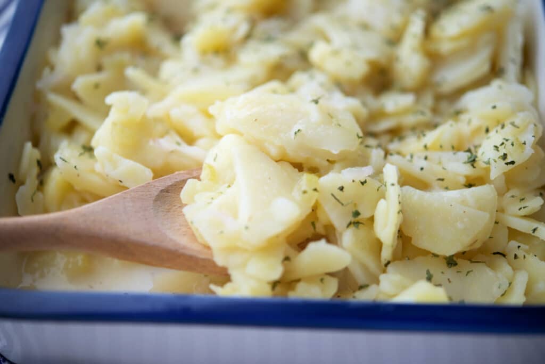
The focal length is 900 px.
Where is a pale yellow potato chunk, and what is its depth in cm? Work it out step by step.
Location: (290, 123)
Endpoints: (209, 109), (361, 137)
Apparent size = √((361 - 209)² + (137 - 109)²) = 155 px
Real size ≈ 5.3 cm
Depth = focal length · real size / apparent size = 900 · 5.3 / 155 = 30.8 cm
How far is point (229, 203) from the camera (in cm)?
29.0
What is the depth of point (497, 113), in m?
0.335
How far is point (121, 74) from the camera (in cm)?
37.7
